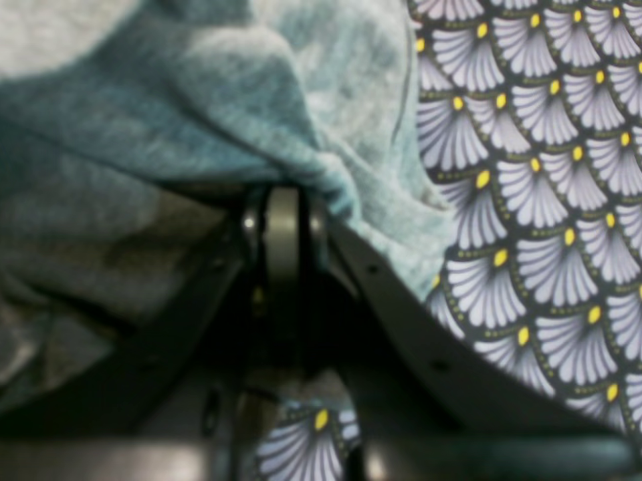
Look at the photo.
1. From where this photo was taken, how far away is the surface at 341,195? Round it.
around 10 cm
2. For this image, determine the depth of the surface at 370,186. Round it.
around 11 cm
3. How far is the surface at 230,216 to the surface at 11,356? Round it.
around 7 cm
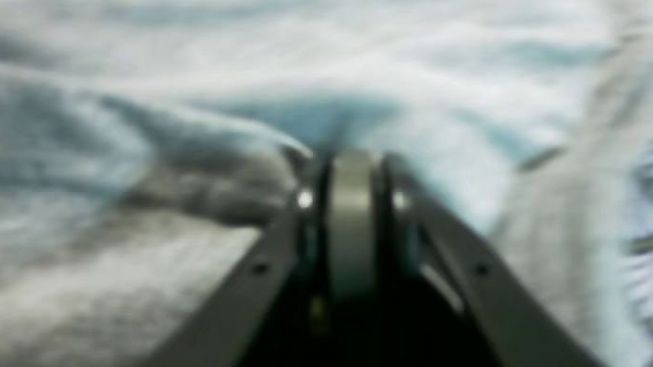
4. From where this photo was taken, how far away is the surface at 118,305? Round it.
around 10 cm
5. For this image, determine the depth of the surface at 633,117. Round it.
around 14 cm
6. How far is the surface at 44,281 to the surface at 586,197? Round it.
around 13 cm
